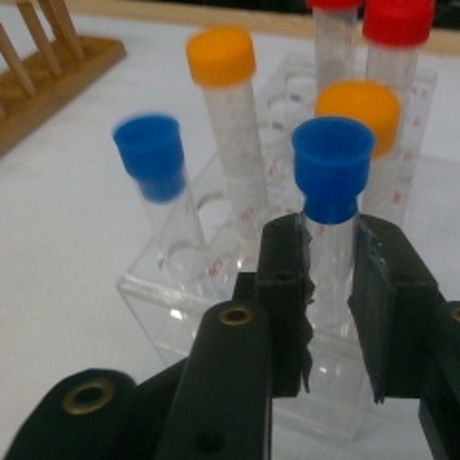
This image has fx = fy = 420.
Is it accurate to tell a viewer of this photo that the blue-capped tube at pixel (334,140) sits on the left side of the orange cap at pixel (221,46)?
no

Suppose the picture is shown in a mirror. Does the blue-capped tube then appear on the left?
yes

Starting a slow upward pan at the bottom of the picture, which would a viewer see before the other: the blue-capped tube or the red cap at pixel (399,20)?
the blue-capped tube

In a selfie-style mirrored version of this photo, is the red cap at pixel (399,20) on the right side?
no

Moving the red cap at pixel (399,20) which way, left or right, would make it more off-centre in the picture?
right

